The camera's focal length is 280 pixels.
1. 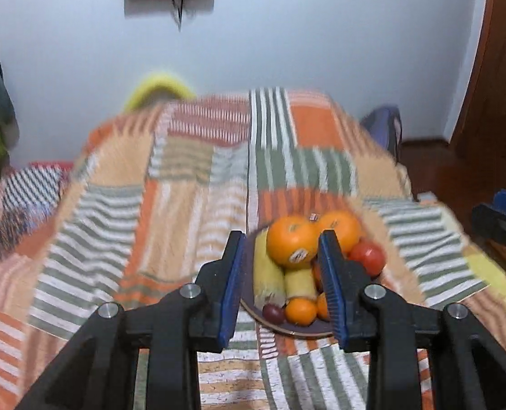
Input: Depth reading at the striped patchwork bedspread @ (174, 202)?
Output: The depth is 446 millimetres.
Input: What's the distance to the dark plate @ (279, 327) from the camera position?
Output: I'd estimate 289 millimetres.
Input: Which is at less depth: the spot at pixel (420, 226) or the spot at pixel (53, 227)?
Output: The spot at pixel (53, 227) is nearer.
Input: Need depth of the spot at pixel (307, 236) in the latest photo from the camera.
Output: 310 millimetres or so.
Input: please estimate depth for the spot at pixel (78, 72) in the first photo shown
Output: About 1036 millimetres.
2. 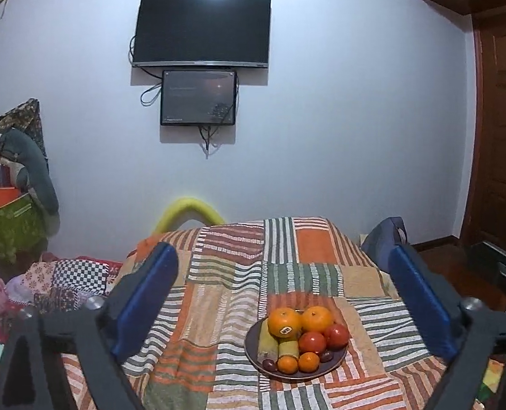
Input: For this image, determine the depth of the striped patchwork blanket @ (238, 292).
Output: Around 655 millimetres.
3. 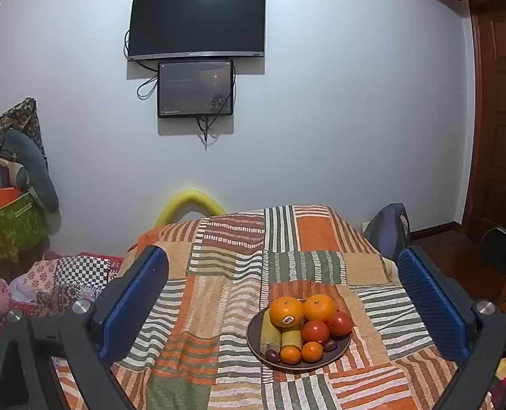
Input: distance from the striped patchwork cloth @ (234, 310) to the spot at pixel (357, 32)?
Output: They're about 1651 millimetres apart.
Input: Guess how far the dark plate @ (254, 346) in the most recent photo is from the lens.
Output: Looks like 465 millimetres.
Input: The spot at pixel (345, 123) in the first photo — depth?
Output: It's 669 millimetres away.
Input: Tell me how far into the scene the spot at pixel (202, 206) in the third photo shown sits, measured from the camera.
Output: Estimated at 1553 millimetres.
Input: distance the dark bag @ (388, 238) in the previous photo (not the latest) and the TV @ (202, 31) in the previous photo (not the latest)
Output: Straight line: 1604 millimetres.
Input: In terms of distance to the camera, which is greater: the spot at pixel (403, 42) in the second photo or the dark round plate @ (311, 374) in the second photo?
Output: The spot at pixel (403, 42) in the second photo, by depth.
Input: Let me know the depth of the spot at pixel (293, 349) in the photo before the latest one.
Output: It's roughly 452 millimetres from the lens.
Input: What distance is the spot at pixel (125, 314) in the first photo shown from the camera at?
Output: Somewhere near 76 millimetres.
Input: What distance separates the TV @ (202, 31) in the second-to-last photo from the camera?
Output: Looks like 1217 millimetres.
